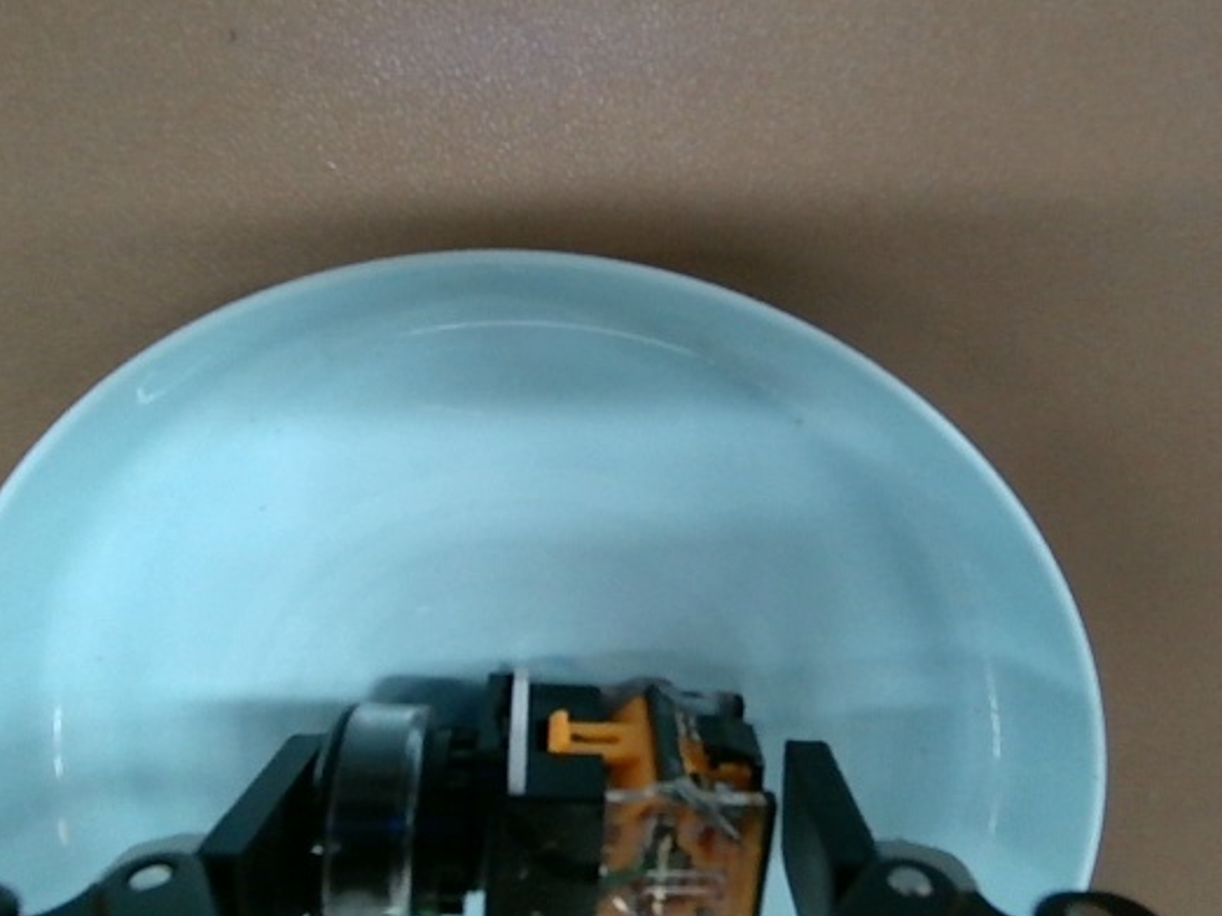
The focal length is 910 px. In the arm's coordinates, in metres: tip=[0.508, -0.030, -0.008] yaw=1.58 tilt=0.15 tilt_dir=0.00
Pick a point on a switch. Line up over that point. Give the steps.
Switch: pixel (625, 816)
Where the gripper would land: (567, 774)
Gap right in the image ≈ 0.010 m
Gap up in the image ≈ 0.015 m, ignoring height (the point only appears below the landing spot because of the viewpoint)
Image right, in the arm's axes = (cos(yaw), sin(yaw)) = (cos(1.58), sin(1.58)) = (-0.009, 1.000)
Image up, in the arm's axes = (-sin(yaw), cos(yaw)) = (-1.000, -0.009)
Move = gap right · image right + gap up · image up = 0.010 · (-0.009, 1.000) + 0.015 · (-1.000, -0.009) = (-0.015, 0.010) m
New position = tip + move = (0.508, -0.030) + (-0.015, 0.010) = (0.493, -0.020) m
Length of the move = √((-0.015)² + 0.010²) = 0.018 m
Lined up before moving (within 0.02 m)? 0.018 < 0.02, so yes
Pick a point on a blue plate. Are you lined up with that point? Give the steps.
Blue plate: pixel (505, 466)
Where the gripper would land: (567, 774)
Gap right in the image ≈ -0.007 m
Gap up in the image ≈ 0.060 m
Image right, in the arm's axes = (cos(yaw), sin(yaw)) = (cos(1.58), sin(1.58)) = (-0.009, 1.000)
Image up, in the arm's axes = (-sin(yaw), cos(yaw)) = (-1.000, -0.009)
Move = gap right · image right + gap up · image up = -0.007 · (-0.009, 1.000) + 0.060 · (-1.000, -0.009) = (-0.060, -0.008) m
New position = tip + move = (0.508, -0.030) + (-0.060, -0.008) = (0.448, -0.038) m
Length of the move = √((-0.060)² + (-0.008)²) = 0.061 m
Lined up (within 0.02 m)? 0.061 ≥ 0.02, so no
